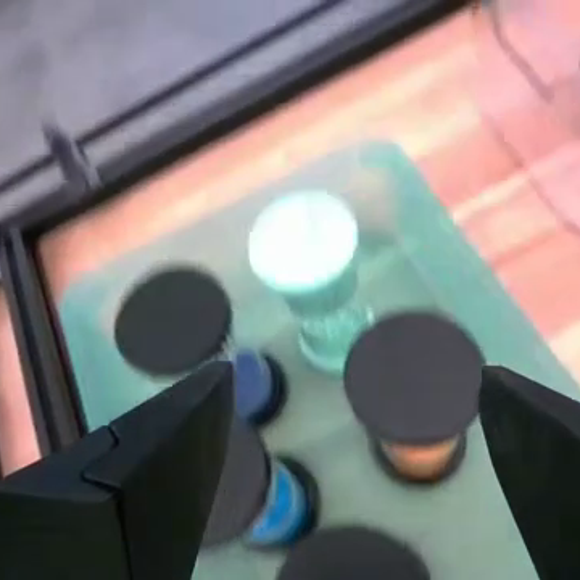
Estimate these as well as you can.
To slide the black lid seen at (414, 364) toward the centre of the photo, which side of it should you push on, right or left?
1: right 2: left
-> 1
If the image were displayed upside down on a monitor, which of the black top cap seen at (353, 553) or the black lid would a viewer see further down the screen?
1: the black top cap 2: the black lid
-> 2
